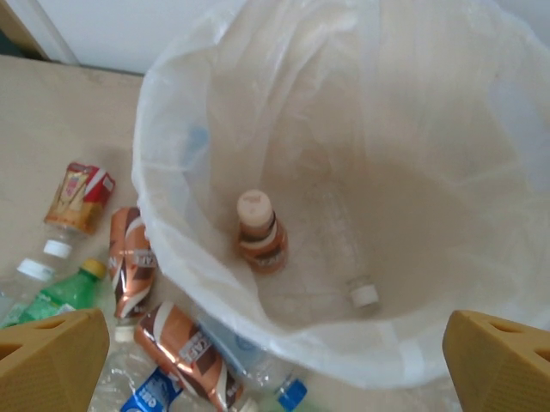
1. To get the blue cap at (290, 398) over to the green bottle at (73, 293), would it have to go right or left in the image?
Left.
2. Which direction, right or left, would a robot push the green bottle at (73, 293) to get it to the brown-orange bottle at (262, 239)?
Right.
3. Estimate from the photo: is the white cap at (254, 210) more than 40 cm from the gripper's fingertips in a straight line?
No.
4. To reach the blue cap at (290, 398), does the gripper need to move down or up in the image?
Down.
